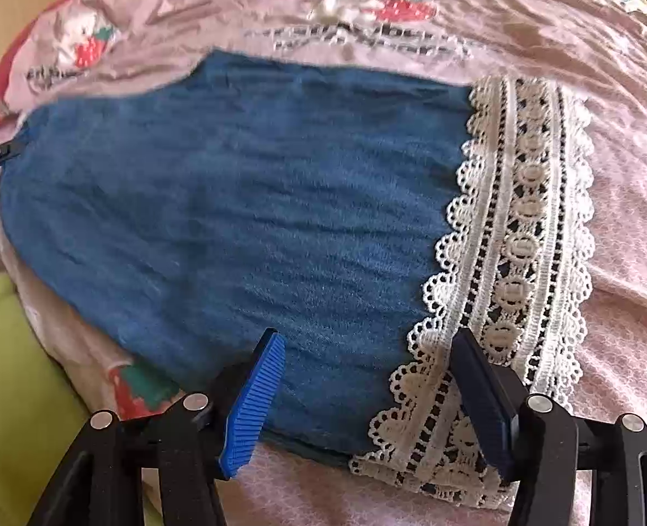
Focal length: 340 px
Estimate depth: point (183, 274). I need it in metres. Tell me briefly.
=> Approximately 0.16 metres.
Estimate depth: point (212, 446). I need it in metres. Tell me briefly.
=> Approximately 0.07 metres.
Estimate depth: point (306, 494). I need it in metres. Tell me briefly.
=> Approximately 0.11 metres.
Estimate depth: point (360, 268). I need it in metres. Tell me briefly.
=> Approximately 0.14 metres.
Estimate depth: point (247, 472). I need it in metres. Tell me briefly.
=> Approximately 0.11 metres.
